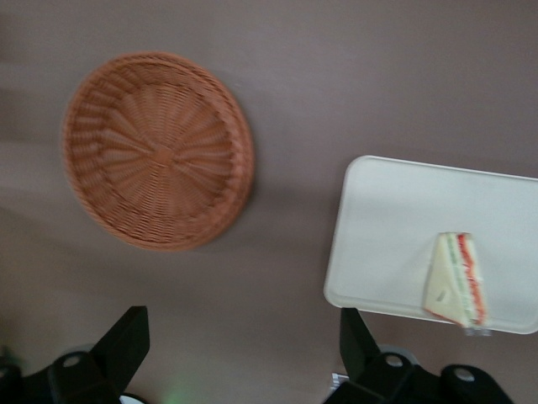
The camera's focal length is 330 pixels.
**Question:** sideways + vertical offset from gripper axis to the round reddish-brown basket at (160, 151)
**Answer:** left by 16.3 centimetres, up by 7.8 centimetres

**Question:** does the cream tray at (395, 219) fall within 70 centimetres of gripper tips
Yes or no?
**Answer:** yes

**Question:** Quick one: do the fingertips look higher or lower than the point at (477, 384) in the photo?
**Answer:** higher

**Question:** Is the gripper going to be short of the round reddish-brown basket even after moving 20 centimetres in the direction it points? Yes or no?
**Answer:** yes

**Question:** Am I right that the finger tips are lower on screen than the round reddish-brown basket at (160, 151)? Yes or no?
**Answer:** yes

